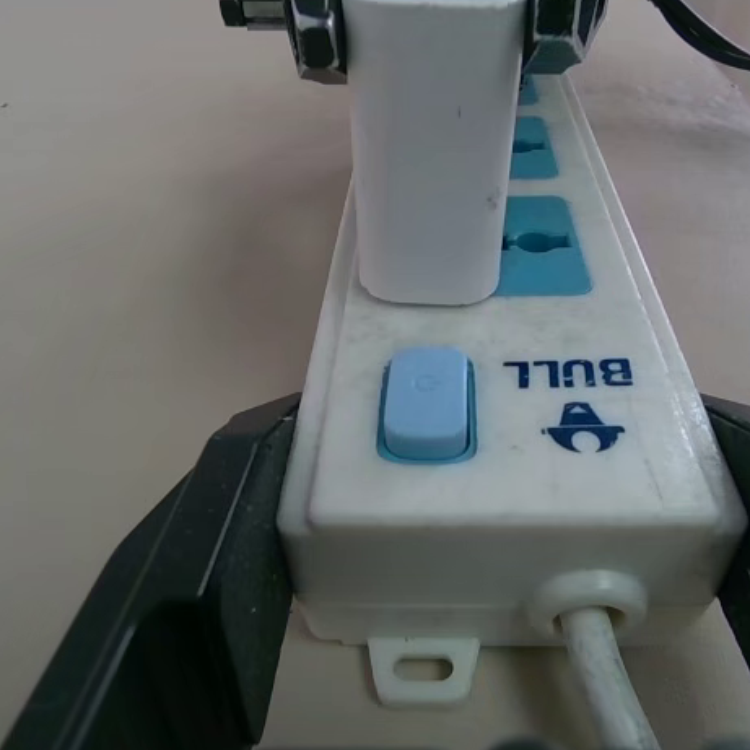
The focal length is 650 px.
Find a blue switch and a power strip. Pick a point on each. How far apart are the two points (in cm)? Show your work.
Blue switch: pixel (427, 397), depth ≈ 8.6 cm
Power strip: pixel (594, 497), depth ≈ 7.8 cm
Gap across the image ≈ 2.3 cm
Depth gap = 8.6 - 7.8 = 0.8 cm
Straight-line distance = sqrt(gap across the image^2 + depth gap^2) = sqrt(2.3^2 + 0.8^2) = 2.4 cm
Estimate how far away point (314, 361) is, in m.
0.098
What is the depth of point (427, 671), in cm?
9.6
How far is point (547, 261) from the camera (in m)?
0.113
